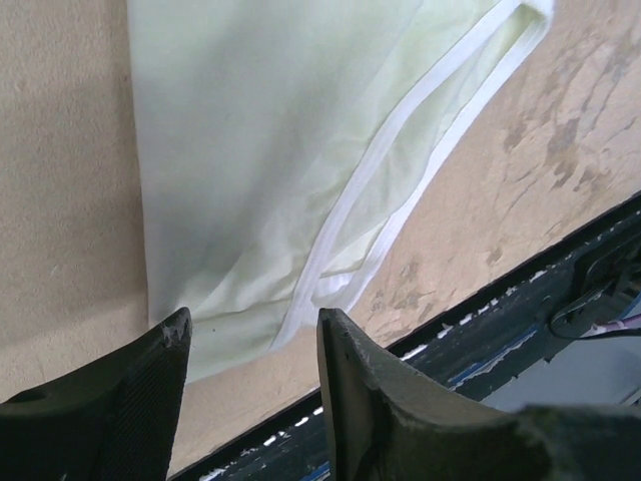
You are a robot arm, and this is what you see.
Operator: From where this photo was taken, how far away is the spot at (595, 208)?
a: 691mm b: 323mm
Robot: b
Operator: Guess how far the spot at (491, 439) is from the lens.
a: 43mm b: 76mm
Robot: a
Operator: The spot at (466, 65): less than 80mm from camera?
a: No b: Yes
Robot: a
